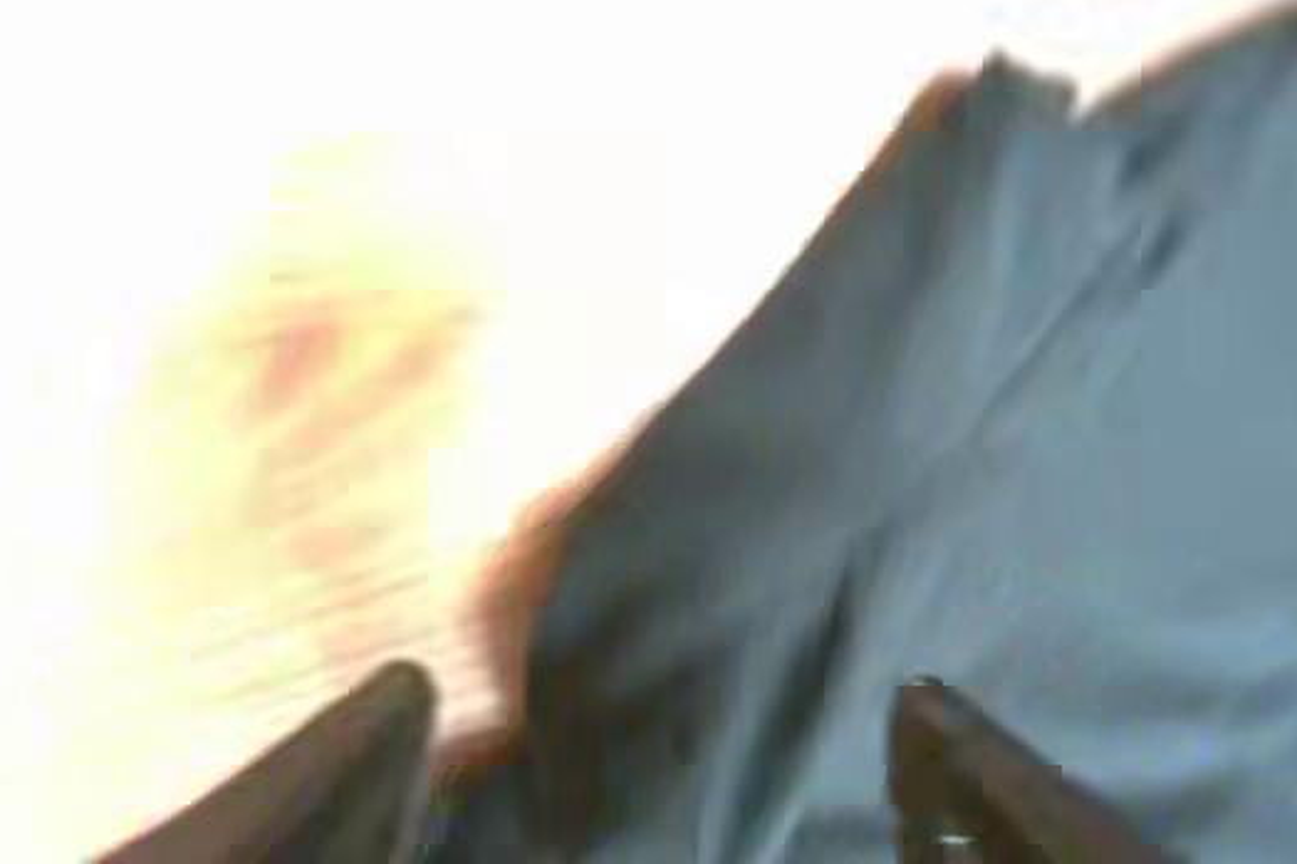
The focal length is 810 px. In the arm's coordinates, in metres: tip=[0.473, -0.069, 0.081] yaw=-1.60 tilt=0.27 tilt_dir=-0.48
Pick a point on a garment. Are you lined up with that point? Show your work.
Garment: pixel (1048, 466)
Where the gripper would land: (620, 492)
Gap right in the picture ≈ 0.099 m
Gap up in the picture ≈ 0.004 m
Picture right, in the arm's axes = (cos(yaw), sin(yaw)) = (cos(-1.60), sin(-1.60)) = (-0.029, -1.000)
Picture up, in the arm's axes = (-sin(yaw), cos(yaw)) = (1.000, -0.029)
Move = gap right × picture right + gap up × picture up = 0.099 × (-0.029, -1.000) + 0.004 × (1.000, -0.029) = (0.001, -0.099) m
New position = tip + move = (0.473, -0.069) + (0.001, -0.099) = (0.474, -0.168) m
Distance to move = √(0.001² + (-0.099)²) = 0.099 m
Lined up (within 0.02 m)? 0.099 ≥ 0.02, so no
